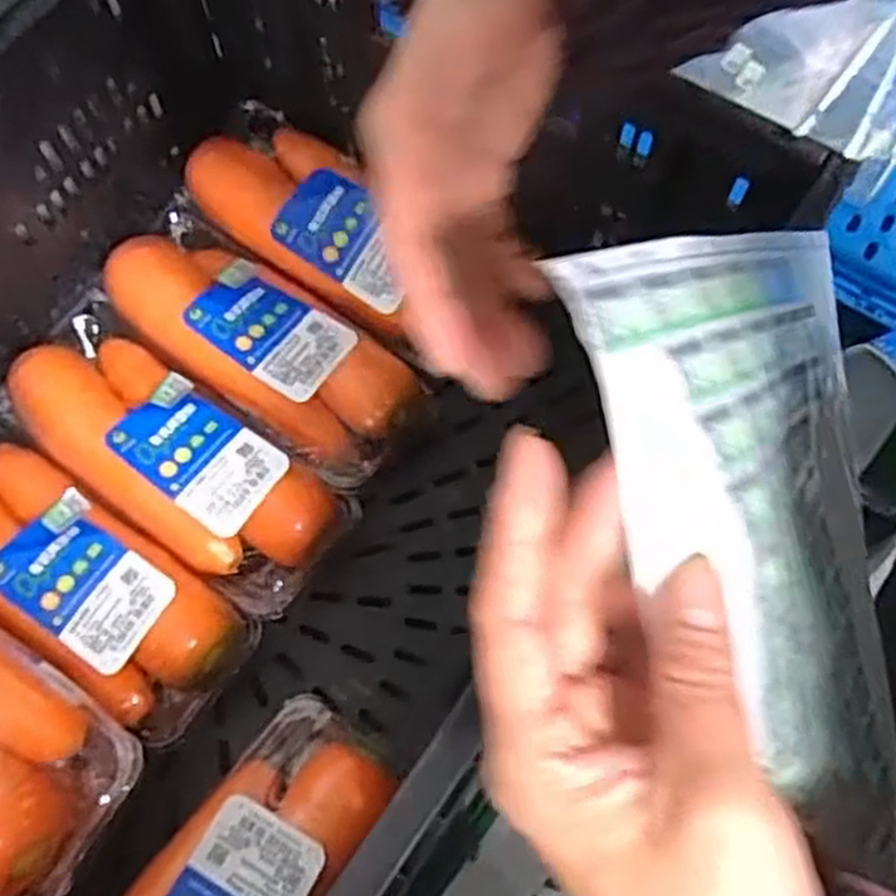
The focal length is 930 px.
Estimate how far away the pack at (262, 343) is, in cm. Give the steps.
Edge pixels: (124, 241), (392, 438)
Physical span ≈ 21.3 cm
Apparent span = √((392 − 124)² + (438 − 241)²) = 333 px
Depth = focal length × physical span / apparent span = 930 × 21.3 / 333 = 59.5 cm
